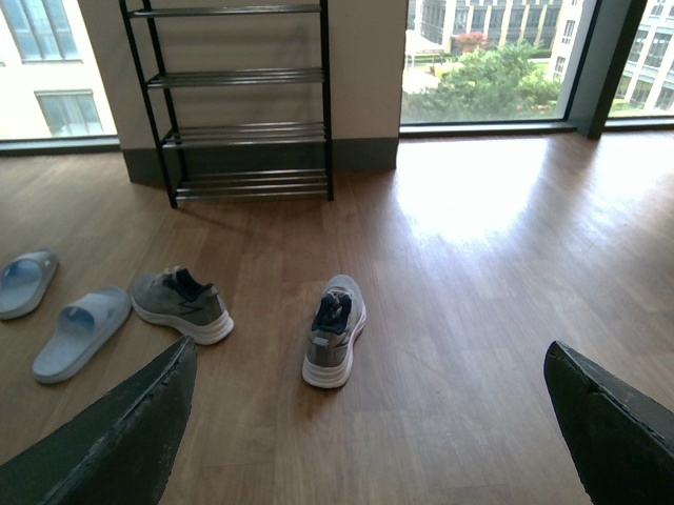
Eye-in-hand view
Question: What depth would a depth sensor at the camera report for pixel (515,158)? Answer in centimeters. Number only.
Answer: 163.3

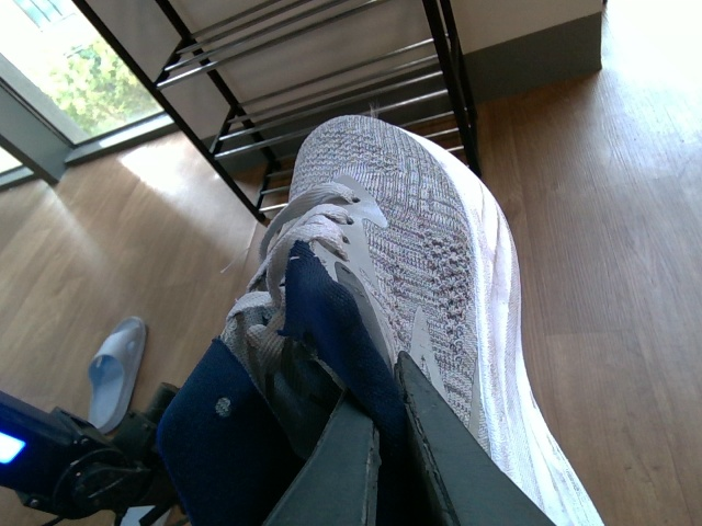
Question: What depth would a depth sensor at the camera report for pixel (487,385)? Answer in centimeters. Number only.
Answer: 11.9

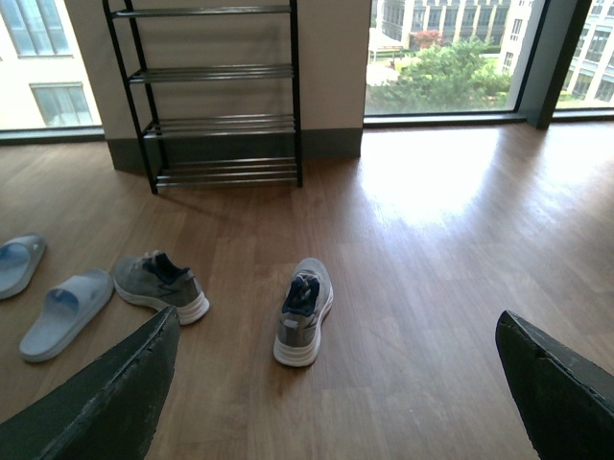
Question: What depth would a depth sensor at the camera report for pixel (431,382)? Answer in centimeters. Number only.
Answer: 66.0

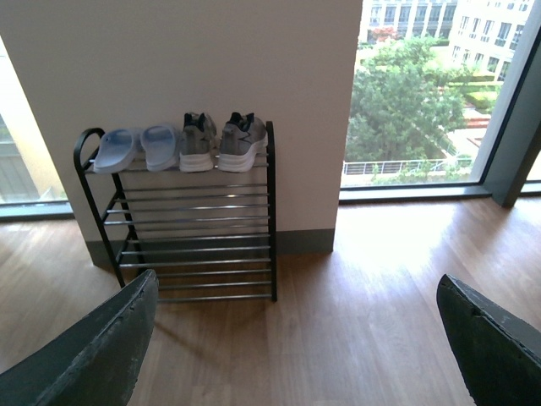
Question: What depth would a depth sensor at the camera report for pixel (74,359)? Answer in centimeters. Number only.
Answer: 6.5

